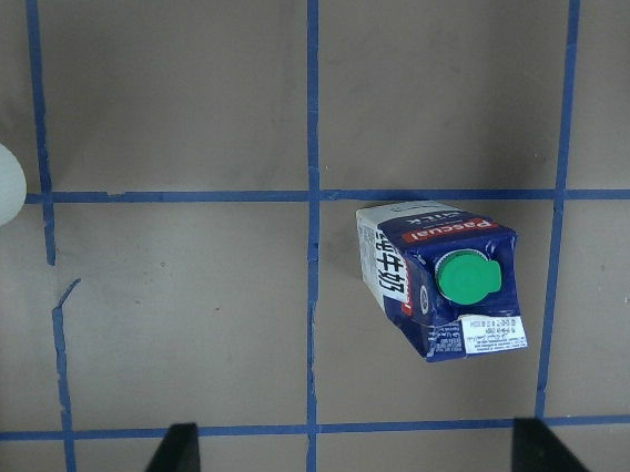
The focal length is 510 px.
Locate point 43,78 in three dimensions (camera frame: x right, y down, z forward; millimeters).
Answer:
(-240, -140, 455)

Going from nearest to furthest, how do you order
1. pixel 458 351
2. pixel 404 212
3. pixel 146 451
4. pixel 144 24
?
pixel 458 351 → pixel 404 212 → pixel 144 24 → pixel 146 451

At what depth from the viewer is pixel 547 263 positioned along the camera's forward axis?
0.507 metres

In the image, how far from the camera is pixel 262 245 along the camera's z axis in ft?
1.609

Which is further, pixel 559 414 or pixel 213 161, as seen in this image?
pixel 559 414

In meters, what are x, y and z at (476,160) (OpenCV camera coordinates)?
(0.153, -0.072, 0.486)

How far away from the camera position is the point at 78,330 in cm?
49.6

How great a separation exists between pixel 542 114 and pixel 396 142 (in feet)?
0.462

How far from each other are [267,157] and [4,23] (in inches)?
9.99

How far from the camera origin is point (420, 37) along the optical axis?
46.4cm

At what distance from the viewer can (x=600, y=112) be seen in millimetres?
484

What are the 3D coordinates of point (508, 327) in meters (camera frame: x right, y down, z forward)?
(0.118, 0.056, 0.310)

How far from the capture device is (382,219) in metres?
0.401

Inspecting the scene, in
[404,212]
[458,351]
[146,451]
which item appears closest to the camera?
[458,351]

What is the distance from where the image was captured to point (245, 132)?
18.57 inches

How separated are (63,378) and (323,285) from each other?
0.893ft

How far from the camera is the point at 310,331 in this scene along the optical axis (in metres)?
0.508

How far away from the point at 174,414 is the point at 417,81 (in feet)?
1.321

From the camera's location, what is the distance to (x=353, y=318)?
19.98 inches

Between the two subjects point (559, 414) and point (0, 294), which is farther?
point (559, 414)

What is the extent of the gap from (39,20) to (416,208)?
1.192ft

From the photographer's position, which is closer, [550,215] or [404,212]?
[404,212]

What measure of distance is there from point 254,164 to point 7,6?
251 mm
